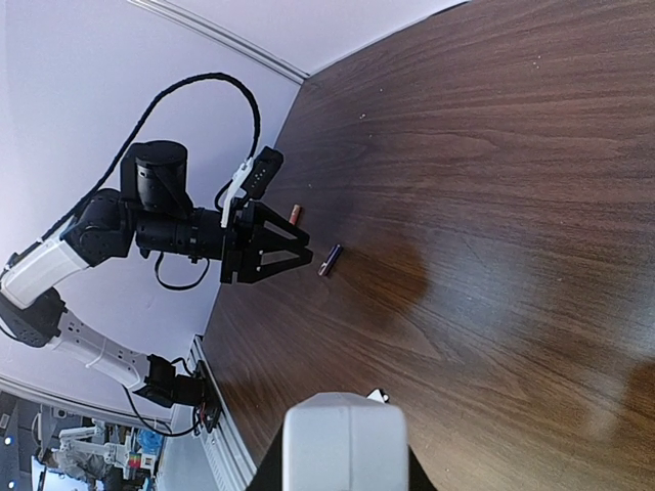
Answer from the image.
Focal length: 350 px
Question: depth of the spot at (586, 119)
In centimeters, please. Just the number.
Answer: 20.6

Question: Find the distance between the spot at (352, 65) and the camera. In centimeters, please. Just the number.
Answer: 59.6

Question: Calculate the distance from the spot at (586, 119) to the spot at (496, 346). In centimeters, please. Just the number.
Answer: 18.8

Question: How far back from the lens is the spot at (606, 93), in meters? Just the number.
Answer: 0.194

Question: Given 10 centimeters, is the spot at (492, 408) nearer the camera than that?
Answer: Nope.

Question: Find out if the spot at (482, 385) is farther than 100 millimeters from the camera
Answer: Yep.

